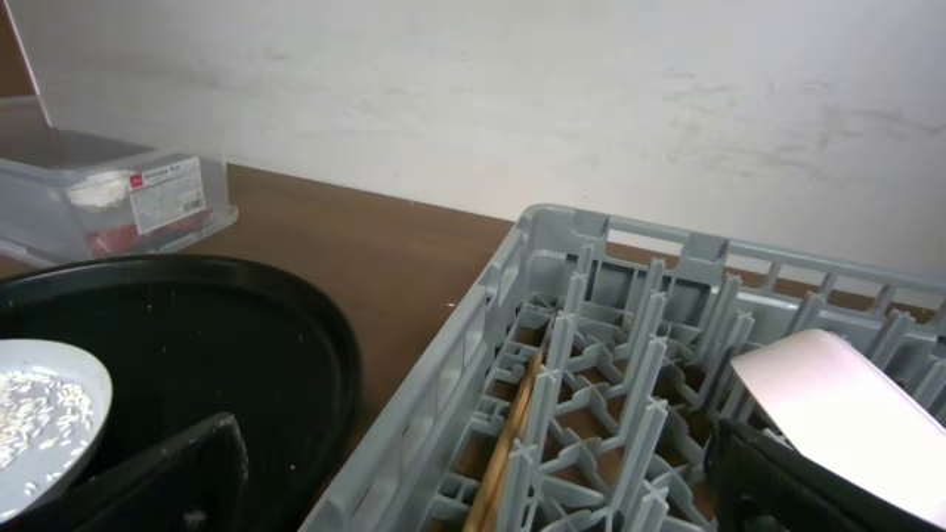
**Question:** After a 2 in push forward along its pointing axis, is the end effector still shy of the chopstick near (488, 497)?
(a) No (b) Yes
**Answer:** b

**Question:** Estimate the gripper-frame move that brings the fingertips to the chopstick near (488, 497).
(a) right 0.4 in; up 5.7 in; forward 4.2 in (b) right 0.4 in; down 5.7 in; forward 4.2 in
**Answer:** b

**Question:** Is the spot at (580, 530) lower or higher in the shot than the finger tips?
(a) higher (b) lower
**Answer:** b

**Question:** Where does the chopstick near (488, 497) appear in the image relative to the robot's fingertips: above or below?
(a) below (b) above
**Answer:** a

